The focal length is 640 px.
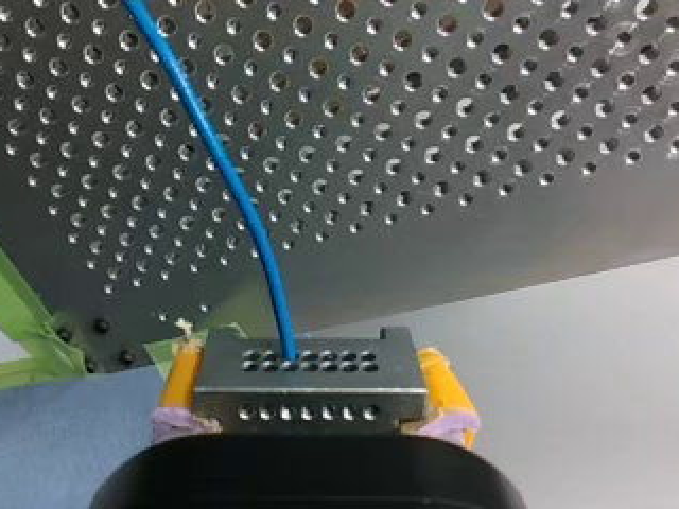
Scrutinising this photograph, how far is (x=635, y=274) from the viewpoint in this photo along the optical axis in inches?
14.38

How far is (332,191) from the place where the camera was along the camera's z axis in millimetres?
340

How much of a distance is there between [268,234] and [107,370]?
0.166 meters

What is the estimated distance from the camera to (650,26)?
0.938ft

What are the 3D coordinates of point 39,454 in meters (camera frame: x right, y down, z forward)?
(-0.274, 0.183, 0.566)

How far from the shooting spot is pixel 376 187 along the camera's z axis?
0.342 m

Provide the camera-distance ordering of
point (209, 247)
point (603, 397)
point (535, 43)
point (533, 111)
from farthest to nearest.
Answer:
point (603, 397) → point (209, 247) → point (533, 111) → point (535, 43)

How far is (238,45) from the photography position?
297mm

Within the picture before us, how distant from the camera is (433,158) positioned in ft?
1.084

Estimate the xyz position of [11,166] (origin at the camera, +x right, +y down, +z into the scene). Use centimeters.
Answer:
(-17.8, -4.8, 34.0)

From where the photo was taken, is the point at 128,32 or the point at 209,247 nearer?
the point at 128,32

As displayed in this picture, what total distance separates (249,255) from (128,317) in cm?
9.8

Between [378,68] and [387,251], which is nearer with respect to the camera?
[378,68]

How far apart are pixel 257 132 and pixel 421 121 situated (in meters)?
0.082

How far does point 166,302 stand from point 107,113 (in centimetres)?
12.4

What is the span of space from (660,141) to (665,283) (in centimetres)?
9.1

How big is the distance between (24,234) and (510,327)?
0.295m

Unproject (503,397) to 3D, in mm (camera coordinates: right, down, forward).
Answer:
(109, 95, 430)

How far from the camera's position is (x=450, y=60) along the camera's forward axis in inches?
11.71

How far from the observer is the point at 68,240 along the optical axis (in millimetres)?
368

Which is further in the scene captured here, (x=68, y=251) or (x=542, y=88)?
(x=68, y=251)

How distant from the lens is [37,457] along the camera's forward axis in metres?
0.566

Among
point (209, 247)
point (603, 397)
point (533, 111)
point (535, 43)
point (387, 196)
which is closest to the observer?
point (535, 43)
